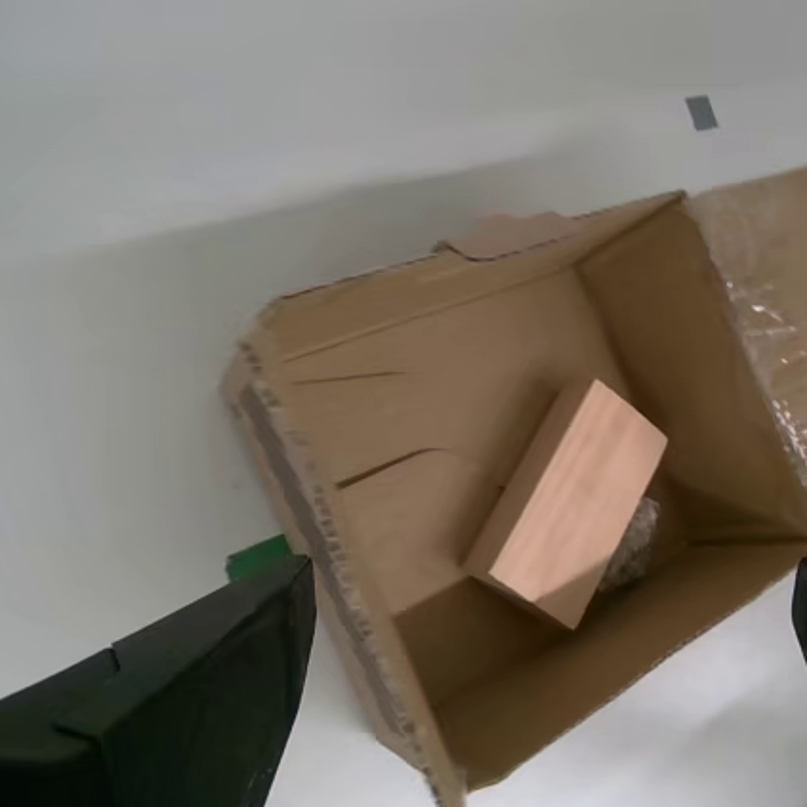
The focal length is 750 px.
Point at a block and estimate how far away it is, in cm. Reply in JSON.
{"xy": [546, 544], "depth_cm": 38.7}
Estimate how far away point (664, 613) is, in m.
0.39
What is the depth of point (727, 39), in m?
0.57
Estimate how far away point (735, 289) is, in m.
0.37
